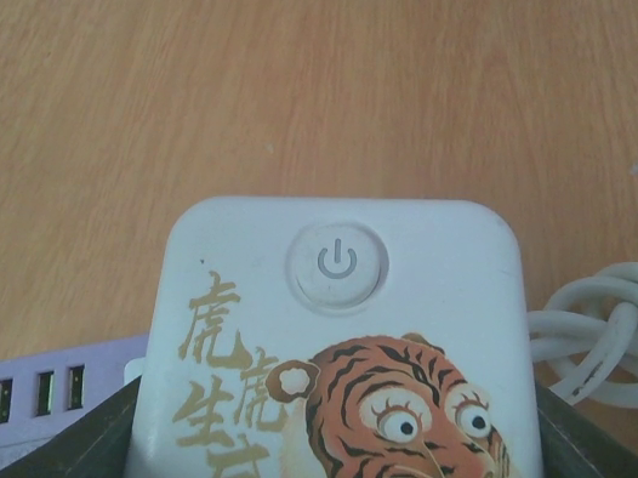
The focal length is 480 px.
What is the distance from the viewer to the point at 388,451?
2.41 inches

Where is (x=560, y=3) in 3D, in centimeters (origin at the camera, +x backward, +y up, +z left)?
(-22.8, 11.8, -12.1)

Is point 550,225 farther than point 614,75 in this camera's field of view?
No

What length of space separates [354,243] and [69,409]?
115 millimetres

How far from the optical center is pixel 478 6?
0.758 feet

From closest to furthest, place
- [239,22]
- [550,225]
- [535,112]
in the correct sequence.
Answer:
[550,225]
[535,112]
[239,22]

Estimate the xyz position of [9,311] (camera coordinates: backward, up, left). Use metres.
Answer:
(-0.188, -0.028, 0.120)

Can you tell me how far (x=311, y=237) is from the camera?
71 mm

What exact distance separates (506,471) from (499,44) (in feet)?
0.69

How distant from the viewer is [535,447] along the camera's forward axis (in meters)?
0.06

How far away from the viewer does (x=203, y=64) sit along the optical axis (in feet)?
0.76

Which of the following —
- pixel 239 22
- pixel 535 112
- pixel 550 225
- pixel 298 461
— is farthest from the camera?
pixel 239 22

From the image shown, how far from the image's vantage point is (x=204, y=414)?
6.5 centimetres

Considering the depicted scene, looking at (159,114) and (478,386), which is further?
(159,114)

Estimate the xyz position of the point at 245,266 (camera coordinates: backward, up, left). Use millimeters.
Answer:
(-71, -4, 11)

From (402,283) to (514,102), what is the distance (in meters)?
0.17

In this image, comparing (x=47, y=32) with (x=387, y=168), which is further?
(x=47, y=32)

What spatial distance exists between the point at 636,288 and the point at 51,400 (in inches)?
7.03

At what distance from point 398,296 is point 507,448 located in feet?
0.08

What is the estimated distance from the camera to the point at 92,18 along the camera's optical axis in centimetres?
25.0

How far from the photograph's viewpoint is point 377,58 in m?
0.22

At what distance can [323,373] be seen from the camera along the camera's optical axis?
6.5cm

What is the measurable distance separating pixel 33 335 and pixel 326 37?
18.2cm
